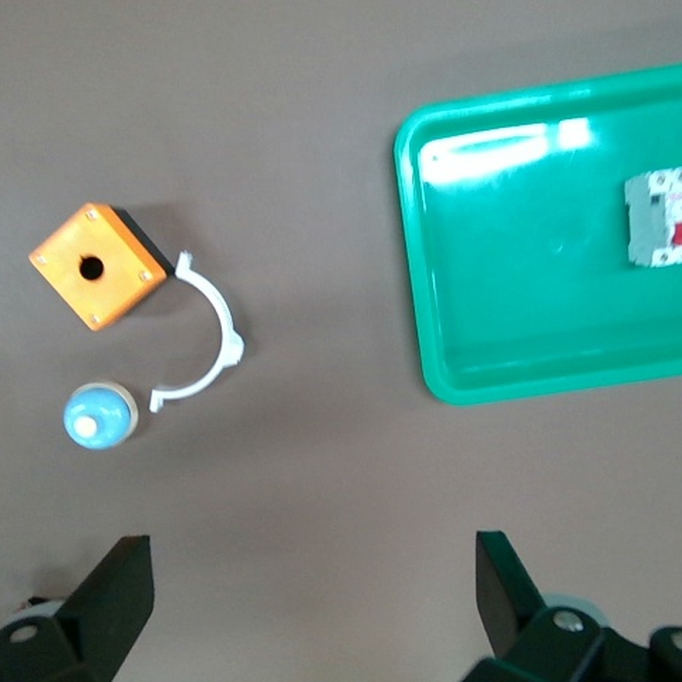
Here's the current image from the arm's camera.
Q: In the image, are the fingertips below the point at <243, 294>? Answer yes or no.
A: Yes.
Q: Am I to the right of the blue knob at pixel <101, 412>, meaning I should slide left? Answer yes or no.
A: yes
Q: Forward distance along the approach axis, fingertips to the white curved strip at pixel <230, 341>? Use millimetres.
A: Close to 348 millimetres.
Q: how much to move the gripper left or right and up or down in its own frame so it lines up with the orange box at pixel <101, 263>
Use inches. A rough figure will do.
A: The in-plane displacement from the gripper axis to the orange box at pixel <101, 263> amounts to 8 inches left and 4 inches up.
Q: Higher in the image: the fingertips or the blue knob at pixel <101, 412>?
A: The blue knob at pixel <101, 412> is higher in the image.
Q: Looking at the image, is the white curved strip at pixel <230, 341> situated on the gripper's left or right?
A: left
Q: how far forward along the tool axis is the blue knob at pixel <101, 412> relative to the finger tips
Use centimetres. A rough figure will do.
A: 33 centimetres or so.
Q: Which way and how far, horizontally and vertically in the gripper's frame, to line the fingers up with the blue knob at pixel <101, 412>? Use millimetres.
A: In gripper coordinates, pointing the fingers straight at the blue knob at pixel <101, 412> calls for a shift of 212 millimetres left and 42 millimetres down.
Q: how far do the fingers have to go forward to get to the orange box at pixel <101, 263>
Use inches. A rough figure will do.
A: 12 inches more.
